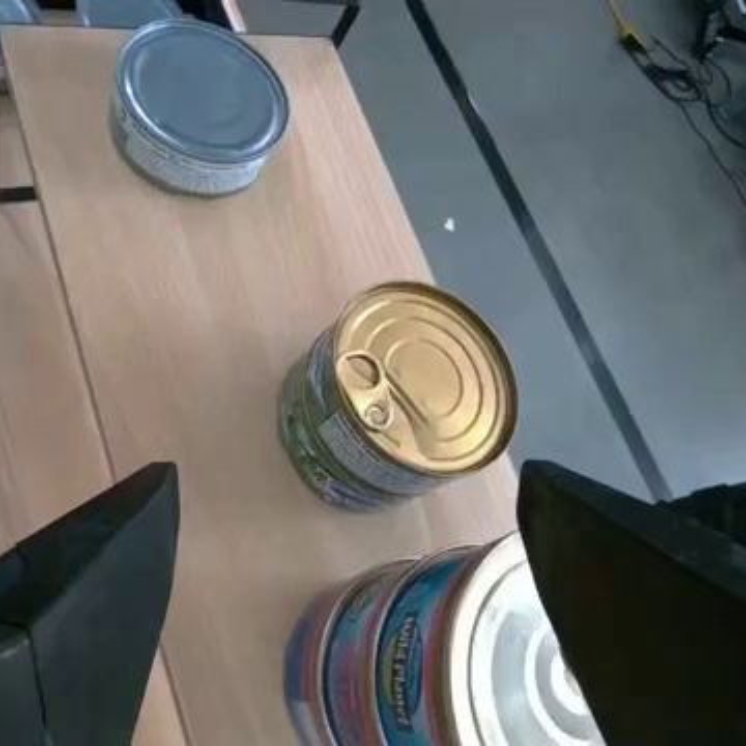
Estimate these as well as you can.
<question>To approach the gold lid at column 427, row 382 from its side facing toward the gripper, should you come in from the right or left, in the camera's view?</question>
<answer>left</answer>
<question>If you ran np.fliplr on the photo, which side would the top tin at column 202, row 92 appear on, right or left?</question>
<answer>right</answer>
